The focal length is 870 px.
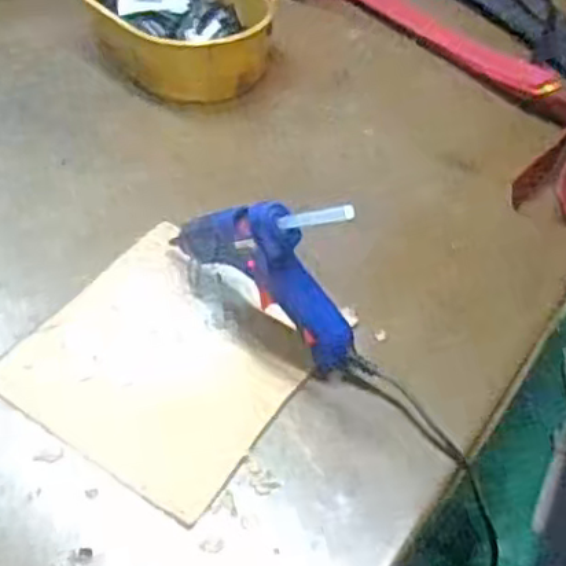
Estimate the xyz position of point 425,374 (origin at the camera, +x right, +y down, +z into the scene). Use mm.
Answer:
(86, 55, 526)

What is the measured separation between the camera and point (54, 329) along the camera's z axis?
1.781 feet

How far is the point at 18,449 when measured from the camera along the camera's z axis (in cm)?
48.3

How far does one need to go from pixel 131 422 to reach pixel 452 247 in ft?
0.832

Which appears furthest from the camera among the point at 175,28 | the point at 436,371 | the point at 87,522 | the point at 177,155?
the point at 175,28

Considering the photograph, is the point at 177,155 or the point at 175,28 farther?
the point at 175,28

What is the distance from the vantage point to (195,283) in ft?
1.859

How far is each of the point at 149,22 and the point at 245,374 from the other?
0.374 metres

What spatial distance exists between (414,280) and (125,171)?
0.763 ft

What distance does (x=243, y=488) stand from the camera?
0.471m

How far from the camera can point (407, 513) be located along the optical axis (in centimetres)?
46.8

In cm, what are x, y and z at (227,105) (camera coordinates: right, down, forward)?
(-4.6, -14.6, 71.0)

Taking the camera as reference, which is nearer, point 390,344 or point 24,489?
point 24,489

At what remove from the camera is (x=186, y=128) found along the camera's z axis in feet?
2.263

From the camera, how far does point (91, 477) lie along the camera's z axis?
1.554 feet

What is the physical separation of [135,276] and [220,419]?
126mm

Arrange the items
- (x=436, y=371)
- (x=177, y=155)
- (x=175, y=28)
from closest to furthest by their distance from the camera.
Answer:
(x=436, y=371)
(x=177, y=155)
(x=175, y=28)

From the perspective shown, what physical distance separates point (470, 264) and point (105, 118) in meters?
0.308

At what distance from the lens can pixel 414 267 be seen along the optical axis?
596 mm

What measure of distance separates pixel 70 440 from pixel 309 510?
13.9 cm

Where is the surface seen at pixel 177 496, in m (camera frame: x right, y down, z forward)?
(-0.056, 0.114, 0.466)

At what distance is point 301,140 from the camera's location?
0.689 metres

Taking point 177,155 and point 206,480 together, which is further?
point 177,155
